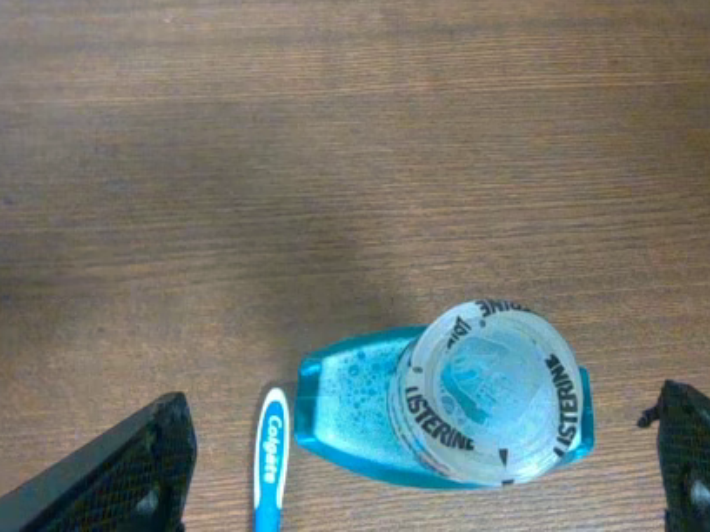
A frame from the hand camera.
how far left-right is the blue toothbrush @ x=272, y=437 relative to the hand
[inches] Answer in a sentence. For the fingers to line up with the blue toothbrush @ x=272, y=437, the hand should shift 2.2 in left.
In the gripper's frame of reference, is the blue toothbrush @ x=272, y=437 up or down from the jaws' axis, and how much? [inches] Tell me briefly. The gripper should go 4.5 in down.
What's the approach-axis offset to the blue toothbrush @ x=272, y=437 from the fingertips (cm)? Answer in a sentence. Along where the gripper points, the separation between its tips and the blue toothbrush @ x=272, y=437 is 10.6 cm.
